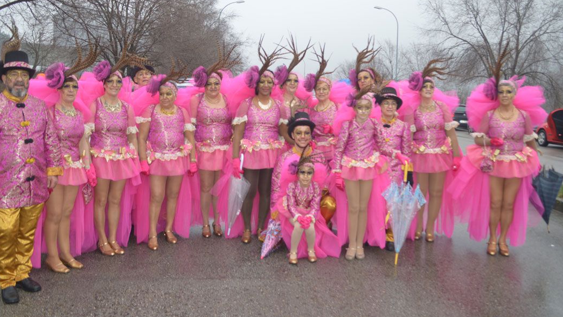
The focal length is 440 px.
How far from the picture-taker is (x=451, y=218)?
19.2ft

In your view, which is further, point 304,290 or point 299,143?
point 299,143

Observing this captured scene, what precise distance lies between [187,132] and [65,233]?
1743 mm

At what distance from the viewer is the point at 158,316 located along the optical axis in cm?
367

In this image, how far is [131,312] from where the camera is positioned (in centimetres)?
372

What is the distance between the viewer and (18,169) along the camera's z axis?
3.84m

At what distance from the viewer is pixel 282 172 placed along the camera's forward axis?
520 centimetres

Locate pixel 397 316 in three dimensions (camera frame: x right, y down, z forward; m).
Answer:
(0.98, 1.32, 3.76)

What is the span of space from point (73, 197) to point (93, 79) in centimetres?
129

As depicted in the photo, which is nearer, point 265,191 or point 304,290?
point 304,290

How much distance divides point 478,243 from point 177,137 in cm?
403

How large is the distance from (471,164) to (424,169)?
545 millimetres

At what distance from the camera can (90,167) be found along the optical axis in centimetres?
465

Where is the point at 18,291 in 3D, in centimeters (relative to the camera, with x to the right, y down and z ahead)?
(-239, 121, 403)

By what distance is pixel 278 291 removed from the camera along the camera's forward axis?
4.19 m

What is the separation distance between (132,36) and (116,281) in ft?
50.3

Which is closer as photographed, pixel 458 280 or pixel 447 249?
pixel 458 280

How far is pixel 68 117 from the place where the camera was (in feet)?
14.4

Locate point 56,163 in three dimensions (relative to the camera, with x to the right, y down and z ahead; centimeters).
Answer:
(-212, 5, 417)

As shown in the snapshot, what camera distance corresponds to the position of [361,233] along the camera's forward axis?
518 centimetres

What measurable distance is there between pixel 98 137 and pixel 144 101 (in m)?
0.69
